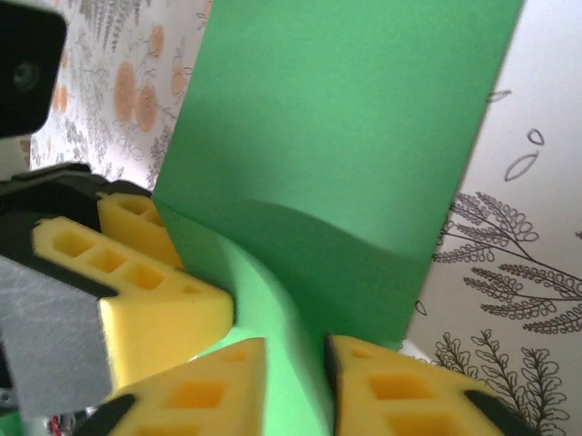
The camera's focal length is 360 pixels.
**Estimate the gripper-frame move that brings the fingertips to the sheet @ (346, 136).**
It's 0.015 m to the right, 0.048 m up and 0.041 m forward.

